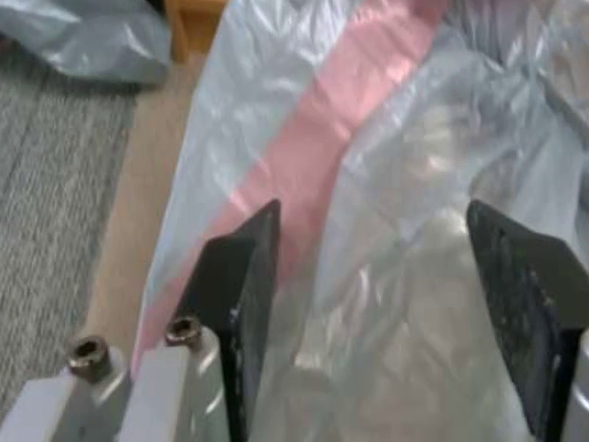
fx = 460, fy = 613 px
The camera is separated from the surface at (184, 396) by 7 cm.
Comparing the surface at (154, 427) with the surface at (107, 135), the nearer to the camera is the surface at (154, 427).
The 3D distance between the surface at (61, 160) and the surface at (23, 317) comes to 13 cm.
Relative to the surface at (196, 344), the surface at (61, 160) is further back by 40 cm.
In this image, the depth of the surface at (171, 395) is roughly 7 cm.
